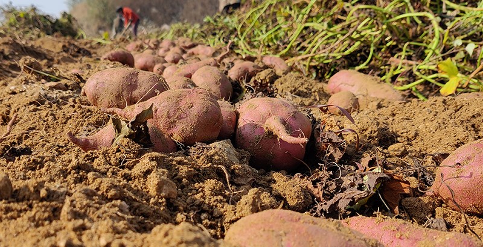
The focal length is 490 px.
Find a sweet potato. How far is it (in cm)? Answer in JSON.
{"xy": [181, 114], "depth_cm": 63.7}
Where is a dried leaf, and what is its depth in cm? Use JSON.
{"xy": [354, 192], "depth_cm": 57.3}
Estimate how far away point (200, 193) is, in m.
0.524
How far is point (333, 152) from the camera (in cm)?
66.6
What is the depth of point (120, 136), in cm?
57.6
